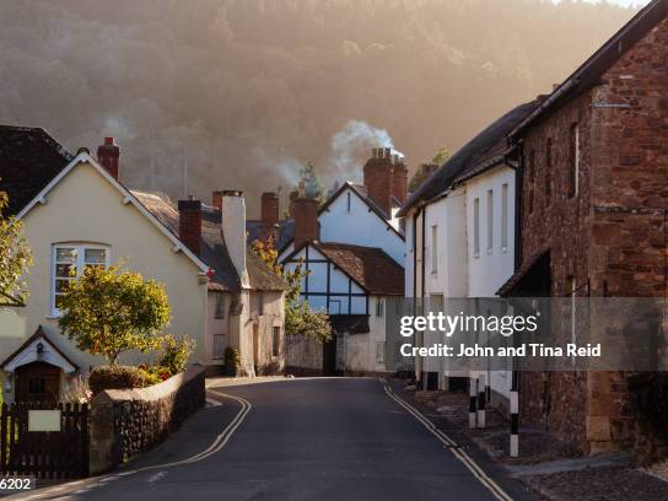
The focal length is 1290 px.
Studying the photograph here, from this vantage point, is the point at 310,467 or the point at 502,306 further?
the point at 502,306

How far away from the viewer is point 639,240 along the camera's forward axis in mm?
23273

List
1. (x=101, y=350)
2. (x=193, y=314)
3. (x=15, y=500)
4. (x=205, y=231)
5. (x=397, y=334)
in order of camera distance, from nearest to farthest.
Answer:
1. (x=15, y=500)
2. (x=101, y=350)
3. (x=193, y=314)
4. (x=205, y=231)
5. (x=397, y=334)

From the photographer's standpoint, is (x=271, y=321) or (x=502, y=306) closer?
(x=502, y=306)

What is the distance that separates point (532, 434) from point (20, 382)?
2104 cm

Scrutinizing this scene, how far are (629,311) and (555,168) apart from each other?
4592 mm

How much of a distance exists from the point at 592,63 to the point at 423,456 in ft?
25.3

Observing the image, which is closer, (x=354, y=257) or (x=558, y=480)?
(x=558, y=480)

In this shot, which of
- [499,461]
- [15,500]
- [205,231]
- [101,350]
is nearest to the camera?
[15,500]

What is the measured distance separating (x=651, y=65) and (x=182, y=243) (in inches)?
861

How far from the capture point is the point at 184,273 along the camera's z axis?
42879 millimetres

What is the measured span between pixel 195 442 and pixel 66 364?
15.9m

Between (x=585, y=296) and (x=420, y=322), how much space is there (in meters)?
26.2

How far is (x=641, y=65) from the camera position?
23305 mm

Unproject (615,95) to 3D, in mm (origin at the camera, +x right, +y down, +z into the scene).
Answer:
(5058, -2788, 23158)

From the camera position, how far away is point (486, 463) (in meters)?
22.7

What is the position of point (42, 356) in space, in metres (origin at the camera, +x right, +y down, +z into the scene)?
(-9.41, 3.43, 41.39)

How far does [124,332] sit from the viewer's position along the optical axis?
105 feet

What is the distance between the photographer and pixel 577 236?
2443 cm

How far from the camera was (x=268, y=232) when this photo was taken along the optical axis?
76332 mm

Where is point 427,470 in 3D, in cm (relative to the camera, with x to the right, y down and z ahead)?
(154, 362, 2116)

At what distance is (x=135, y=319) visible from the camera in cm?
3200

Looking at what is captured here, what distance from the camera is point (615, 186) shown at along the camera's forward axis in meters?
23.2
